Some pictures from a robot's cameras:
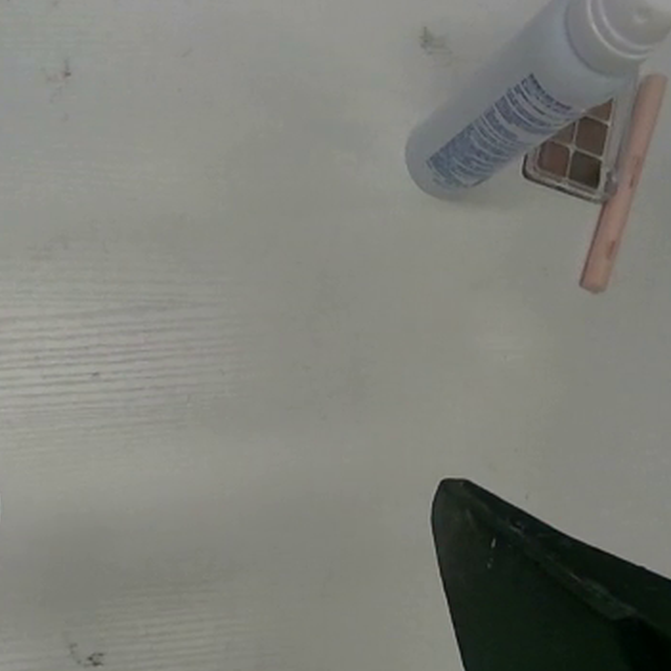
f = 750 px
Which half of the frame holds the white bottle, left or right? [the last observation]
Right.
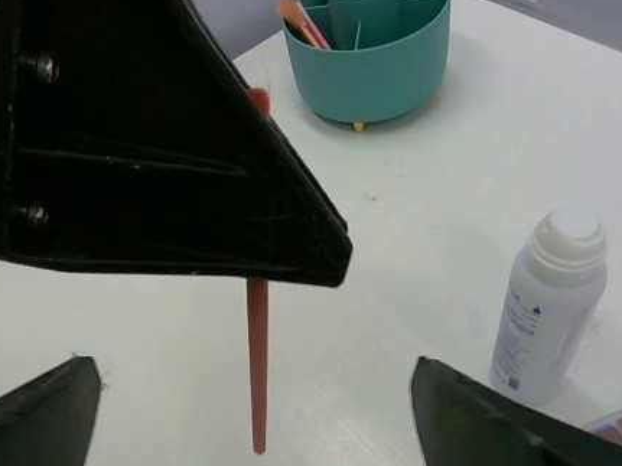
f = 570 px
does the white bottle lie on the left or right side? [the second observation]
Right.
